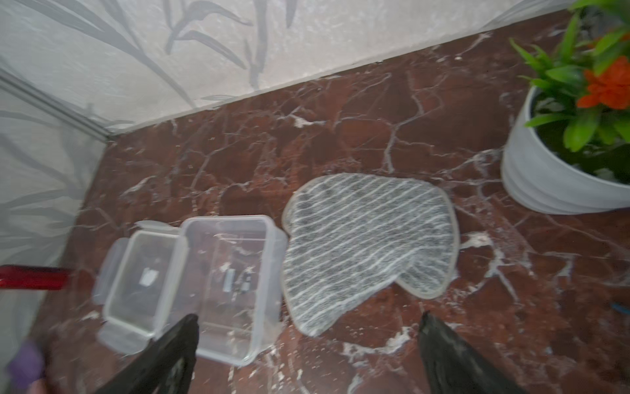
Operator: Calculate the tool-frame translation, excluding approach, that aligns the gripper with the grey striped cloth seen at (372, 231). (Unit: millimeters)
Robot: right by 90 mm, down by 93 mm
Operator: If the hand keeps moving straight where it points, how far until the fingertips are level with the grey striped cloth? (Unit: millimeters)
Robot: approx. 201 mm
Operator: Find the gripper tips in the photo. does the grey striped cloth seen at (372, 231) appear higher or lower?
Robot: higher
